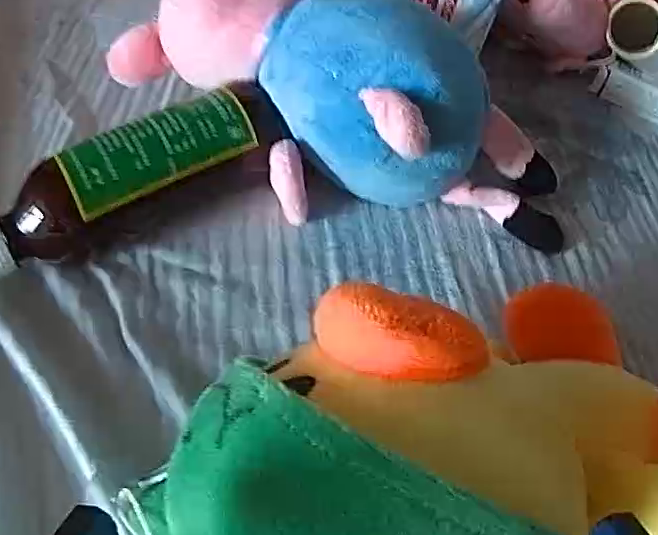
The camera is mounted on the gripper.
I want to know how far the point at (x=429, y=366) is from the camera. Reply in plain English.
13.3 centimeters from the camera.
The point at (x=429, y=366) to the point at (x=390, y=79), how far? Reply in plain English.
Straight line: 13.5 centimeters.
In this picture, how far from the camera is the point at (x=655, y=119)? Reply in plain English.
About 37.6 centimeters.
